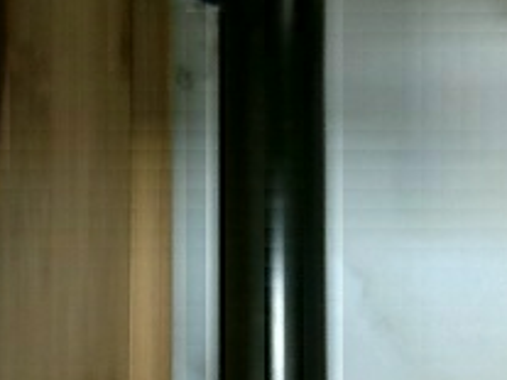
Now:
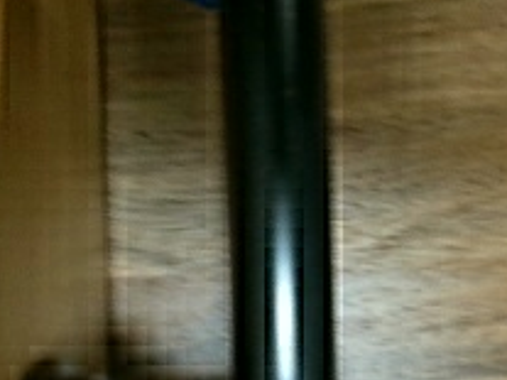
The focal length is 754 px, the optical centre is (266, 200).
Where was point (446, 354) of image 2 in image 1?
out of view
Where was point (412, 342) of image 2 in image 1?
out of view
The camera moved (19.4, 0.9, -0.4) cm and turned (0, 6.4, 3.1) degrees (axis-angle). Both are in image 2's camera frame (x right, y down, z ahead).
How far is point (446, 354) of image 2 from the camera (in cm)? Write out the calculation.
Match in image 1: out of view, so can't triangulate
Depth ≈ 21.1 cm
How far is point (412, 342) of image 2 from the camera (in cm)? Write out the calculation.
Match in image 1: out of view, so can't triangulate
Depth ≈ 21.1 cm
